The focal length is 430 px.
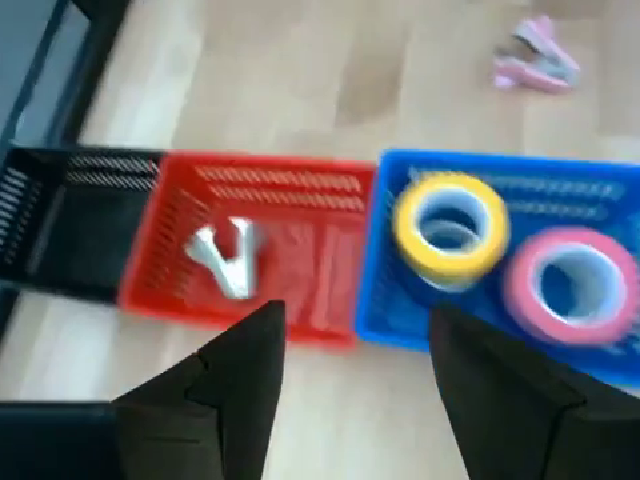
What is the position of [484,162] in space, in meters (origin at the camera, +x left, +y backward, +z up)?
(-0.095, -0.250, 0.045)

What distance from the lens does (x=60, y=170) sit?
0.361m

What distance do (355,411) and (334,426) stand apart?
0.017 m

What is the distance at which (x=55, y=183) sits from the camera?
0.374 m

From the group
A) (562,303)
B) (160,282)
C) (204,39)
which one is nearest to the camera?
(562,303)

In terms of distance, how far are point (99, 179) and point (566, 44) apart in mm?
385

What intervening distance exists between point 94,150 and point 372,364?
25.5 cm

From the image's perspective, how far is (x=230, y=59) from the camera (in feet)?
1.286

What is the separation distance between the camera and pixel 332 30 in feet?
1.241

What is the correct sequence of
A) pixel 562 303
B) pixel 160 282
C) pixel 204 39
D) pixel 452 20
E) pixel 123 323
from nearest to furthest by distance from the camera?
1. pixel 562 303
2. pixel 160 282
3. pixel 123 323
4. pixel 452 20
5. pixel 204 39

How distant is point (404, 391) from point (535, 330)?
0.089m

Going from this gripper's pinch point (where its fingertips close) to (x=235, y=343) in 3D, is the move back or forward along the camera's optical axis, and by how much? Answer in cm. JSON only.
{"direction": "back", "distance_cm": 3.1}

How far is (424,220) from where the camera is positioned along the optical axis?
0.264 meters

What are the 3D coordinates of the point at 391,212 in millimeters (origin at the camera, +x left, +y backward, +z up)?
(-44, -268, 17)

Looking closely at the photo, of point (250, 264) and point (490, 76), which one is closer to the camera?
point (250, 264)

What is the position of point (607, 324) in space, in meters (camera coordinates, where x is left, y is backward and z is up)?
(-0.144, -0.215, -0.042)

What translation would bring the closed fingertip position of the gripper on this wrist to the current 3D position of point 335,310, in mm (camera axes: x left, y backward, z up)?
(-1, -187, -28)

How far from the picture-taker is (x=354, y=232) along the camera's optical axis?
1.022 feet

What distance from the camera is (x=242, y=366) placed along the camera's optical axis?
69 millimetres

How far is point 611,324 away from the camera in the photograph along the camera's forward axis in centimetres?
21.5

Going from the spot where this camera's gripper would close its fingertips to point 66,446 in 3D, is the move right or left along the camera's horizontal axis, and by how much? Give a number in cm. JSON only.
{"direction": "left", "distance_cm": 3.0}

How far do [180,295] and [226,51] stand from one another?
0.752 ft

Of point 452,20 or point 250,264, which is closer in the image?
point 250,264

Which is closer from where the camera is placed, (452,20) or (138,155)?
(138,155)

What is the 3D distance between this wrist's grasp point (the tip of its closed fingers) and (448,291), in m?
0.173

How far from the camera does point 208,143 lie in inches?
14.42

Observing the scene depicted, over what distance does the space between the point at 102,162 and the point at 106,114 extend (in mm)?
96
